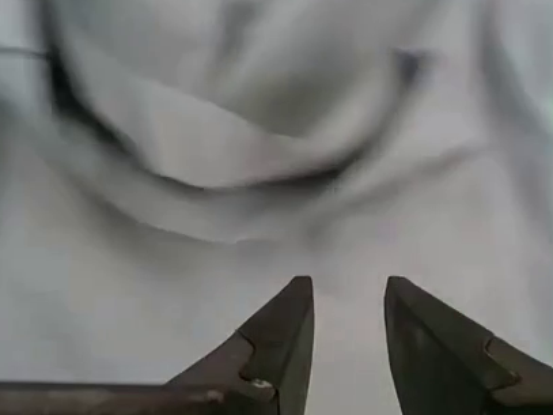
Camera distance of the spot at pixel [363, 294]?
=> 16.7 cm
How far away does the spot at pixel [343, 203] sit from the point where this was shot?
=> 17.8 cm
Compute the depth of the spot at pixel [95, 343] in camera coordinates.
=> 14.8 cm
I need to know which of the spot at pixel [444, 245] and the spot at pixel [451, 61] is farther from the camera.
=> the spot at pixel [451, 61]
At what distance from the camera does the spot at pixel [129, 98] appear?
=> 17.2 cm
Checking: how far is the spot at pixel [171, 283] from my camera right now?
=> 15.8 cm
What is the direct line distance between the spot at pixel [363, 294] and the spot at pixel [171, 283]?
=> 7.2 cm
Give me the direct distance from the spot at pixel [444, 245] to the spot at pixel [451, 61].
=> 9.2 cm
